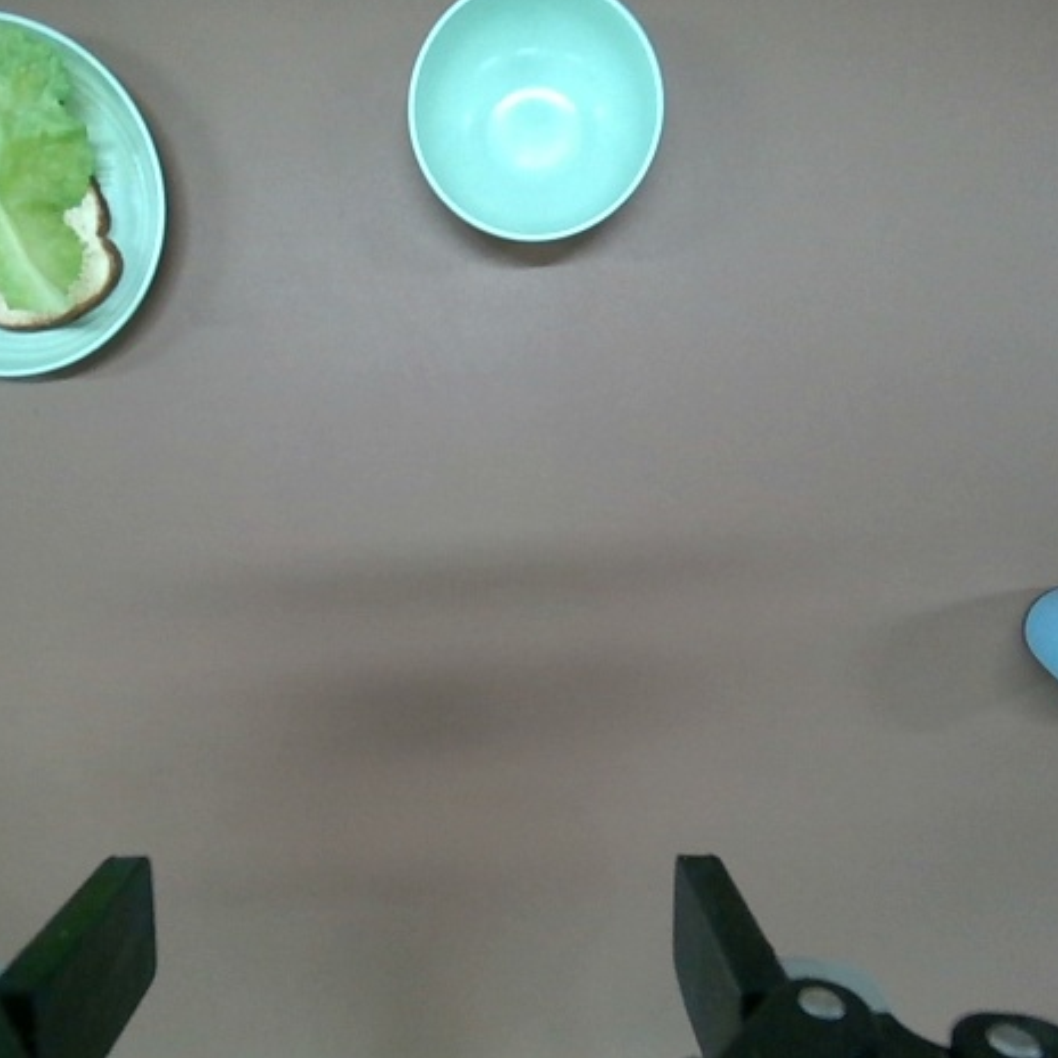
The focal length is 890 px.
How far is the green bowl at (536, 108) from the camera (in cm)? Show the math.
True size ≈ 13.6 cm
Edge pixels: (409, 114), (664, 114)
Size in the image = 664 - 409 = 255 px
Depth = focal length · true size / size in the image = 890 · 13.6 / 255 = 47.5 cm
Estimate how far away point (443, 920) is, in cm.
60.7
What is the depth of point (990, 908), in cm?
60.2
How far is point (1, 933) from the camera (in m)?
0.612
